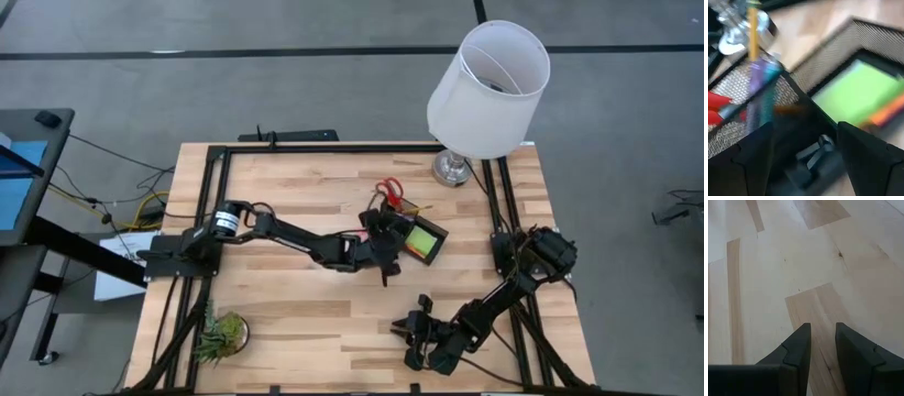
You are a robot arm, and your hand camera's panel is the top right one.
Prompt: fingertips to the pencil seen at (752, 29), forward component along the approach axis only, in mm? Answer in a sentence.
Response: Counting only the direction the gripper points, the pencil seen at (752, 29) is ahead of the jaw tips by 24 mm.

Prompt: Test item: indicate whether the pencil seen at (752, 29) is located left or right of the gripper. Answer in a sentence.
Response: Relative to the end effector, the pencil seen at (752, 29) falls on the left.

